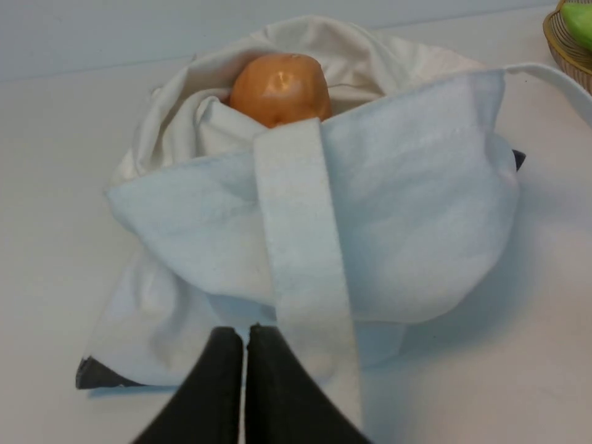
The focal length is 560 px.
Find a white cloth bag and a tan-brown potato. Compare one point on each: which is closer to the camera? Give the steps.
White cloth bag: pixel (391, 204), depth: about 21.8 cm
Tan-brown potato: pixel (281, 97), depth: about 29.7 cm
Comparison: 21.8 < 29.7
Answer: white cloth bag
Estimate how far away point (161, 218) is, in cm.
22.4
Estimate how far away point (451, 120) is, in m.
0.210
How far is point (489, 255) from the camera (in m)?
0.220
